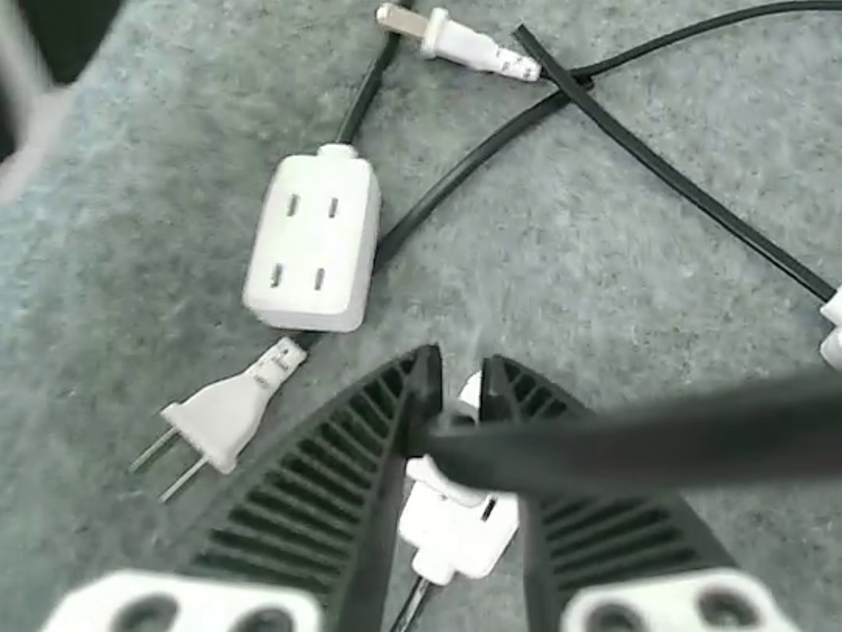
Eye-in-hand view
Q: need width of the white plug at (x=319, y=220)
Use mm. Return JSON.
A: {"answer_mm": 33}
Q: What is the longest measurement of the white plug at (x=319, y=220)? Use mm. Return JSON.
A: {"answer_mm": 58}
